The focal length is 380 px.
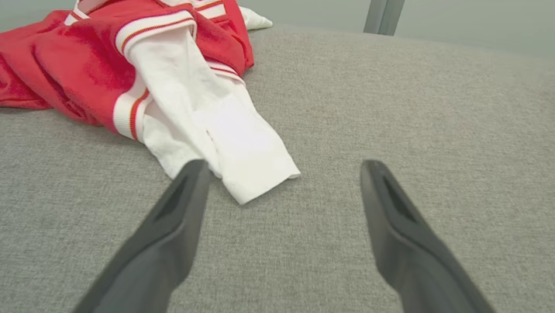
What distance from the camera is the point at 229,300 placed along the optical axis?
18.1cm

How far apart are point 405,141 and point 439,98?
0.083 meters

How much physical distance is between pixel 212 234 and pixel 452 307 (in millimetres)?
154

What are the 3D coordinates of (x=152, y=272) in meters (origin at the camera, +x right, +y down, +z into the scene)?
(-0.024, 0.022, 0.074)

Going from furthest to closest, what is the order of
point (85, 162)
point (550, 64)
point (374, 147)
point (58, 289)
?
point (550, 64) → point (374, 147) → point (85, 162) → point (58, 289)

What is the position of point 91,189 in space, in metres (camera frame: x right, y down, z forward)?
(-0.107, 0.019, 0.216)

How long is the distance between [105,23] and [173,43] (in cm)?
5.6

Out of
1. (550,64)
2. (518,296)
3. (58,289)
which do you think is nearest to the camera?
(58,289)

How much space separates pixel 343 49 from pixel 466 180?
8.07 inches

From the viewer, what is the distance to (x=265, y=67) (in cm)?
34.4

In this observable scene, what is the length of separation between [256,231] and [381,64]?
24.2cm

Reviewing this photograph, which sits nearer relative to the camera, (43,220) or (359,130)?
(43,220)

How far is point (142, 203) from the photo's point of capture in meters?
0.213

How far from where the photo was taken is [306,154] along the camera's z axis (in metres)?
0.257

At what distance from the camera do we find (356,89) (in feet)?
1.079

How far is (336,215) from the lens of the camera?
0.222 m

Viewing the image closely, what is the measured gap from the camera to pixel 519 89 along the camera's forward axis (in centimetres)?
36.7

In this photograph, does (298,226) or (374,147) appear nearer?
(298,226)

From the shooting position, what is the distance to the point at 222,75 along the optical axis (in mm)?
276

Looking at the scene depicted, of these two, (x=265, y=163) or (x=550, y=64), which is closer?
(x=265, y=163)

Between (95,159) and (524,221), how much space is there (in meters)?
0.267

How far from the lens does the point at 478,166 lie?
266 mm

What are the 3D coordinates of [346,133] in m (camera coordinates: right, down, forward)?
(0.051, -0.017, 0.279)
